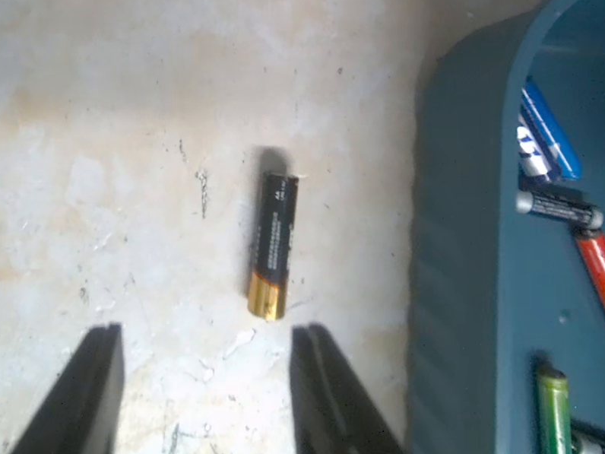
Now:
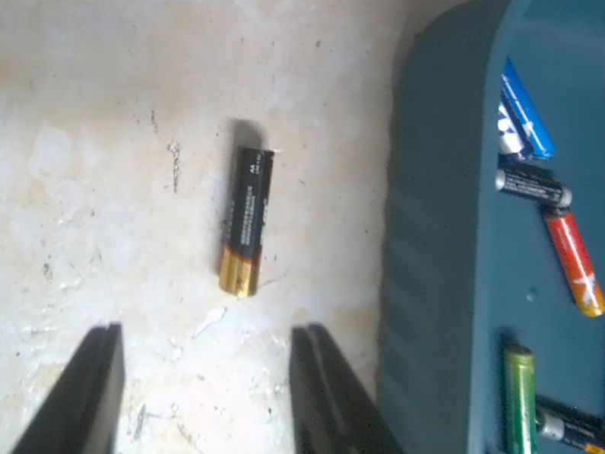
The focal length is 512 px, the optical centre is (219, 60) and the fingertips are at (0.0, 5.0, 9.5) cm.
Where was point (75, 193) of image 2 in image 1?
[109, 220]
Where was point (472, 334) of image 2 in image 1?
[496, 357]
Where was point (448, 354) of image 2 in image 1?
[474, 377]
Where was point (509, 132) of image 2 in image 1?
[535, 154]
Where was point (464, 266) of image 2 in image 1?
[488, 293]
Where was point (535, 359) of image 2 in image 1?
[569, 383]
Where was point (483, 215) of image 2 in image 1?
[504, 239]
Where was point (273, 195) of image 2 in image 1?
[299, 220]
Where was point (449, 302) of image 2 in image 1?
[473, 324]
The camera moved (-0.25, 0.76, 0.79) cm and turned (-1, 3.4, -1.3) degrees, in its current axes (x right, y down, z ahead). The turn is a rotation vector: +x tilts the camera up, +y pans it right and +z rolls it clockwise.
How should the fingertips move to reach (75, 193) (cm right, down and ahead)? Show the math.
In image 1: (109, 220)
Lens distortion: small, but non-square pixels can throw off triangulation
Depth by eye ≈ 18.0 cm
Right of the camera ≈ -5.0 cm
Down from the camera ≈ 4.4 cm
From the fingertips = (right, down, depth) − fingertips = (-5.0, 4.4, 18.0) − (0.0, 5.0, 9.5) = (-5.0, -0.6, 8.5) cm
Would the fingertips close on that exact spot? no
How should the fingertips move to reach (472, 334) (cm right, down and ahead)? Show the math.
In image 1: (496, 357)
Lens distortion: small
Corrected for the turn = (496, 357) rotated by (1, -3.4, 1.3) degrees = (449, 342)
Disparity in x = 449 − 472 = -23 px
Pixels from centre = 449 − 219 = 230 px
Depth = (focal length × move right − pixels from centre × move ahead) ÷ disparity = (512 × (-0.25) − 230 × 0.79) ÷ (-23) = (-128 − 181.7) ÷ (-23) = -309.7 ÷ (-23) = 13.5 cm
Right of the camera ≈ 6.7 cm
Down from the camera ≈ 6.8 cm
From the fingertips = (right, down, depth) − fingertips = (6.7, 6.8, 13.5) − (0.0, 5.0, 9.5) = (6.7, 1.8, 4.0) cm
Would the fingertips close on that exact spot? no
